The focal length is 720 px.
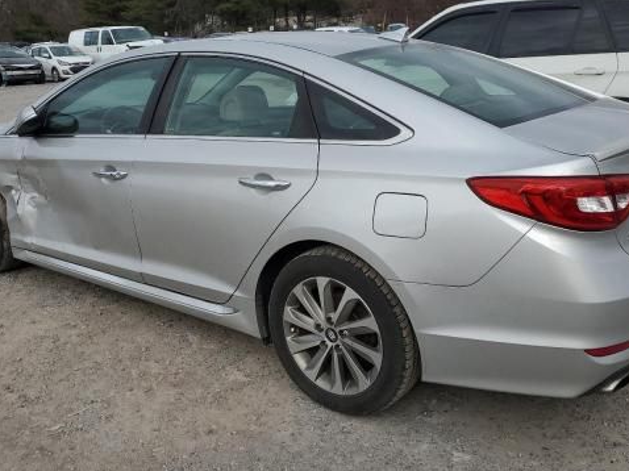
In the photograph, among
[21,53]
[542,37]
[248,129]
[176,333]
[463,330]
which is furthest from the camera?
[21,53]

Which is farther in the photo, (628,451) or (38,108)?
(38,108)

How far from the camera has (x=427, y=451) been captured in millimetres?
2803

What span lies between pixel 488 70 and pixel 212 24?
191 feet

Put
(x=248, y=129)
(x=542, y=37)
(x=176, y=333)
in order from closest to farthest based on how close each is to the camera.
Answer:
(x=248, y=129)
(x=176, y=333)
(x=542, y=37)

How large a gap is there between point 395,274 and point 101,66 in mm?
2317

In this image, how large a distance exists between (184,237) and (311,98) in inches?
36.1

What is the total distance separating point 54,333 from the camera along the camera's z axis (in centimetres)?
396

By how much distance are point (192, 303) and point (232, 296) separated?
0.28m

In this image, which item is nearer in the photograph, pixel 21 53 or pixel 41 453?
pixel 41 453

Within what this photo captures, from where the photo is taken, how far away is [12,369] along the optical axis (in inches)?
141

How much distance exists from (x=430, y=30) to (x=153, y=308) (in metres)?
4.26

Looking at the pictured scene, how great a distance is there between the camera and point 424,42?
3.82m

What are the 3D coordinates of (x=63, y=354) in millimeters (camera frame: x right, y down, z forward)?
(-1297, 616, 3709)

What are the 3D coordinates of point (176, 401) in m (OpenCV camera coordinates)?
(-0.62, 0.75, 3.23)

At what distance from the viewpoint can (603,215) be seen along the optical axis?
7.84 ft

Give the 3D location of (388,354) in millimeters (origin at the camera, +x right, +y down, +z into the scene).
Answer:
(285, 457, 2760)

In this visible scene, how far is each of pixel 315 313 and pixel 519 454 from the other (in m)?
0.96

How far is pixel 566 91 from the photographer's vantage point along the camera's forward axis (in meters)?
3.43

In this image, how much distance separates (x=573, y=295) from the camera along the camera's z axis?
2357 millimetres

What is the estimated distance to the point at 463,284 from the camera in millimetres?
2513

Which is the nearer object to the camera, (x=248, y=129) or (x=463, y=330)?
(x=463, y=330)

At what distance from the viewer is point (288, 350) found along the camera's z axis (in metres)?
3.13
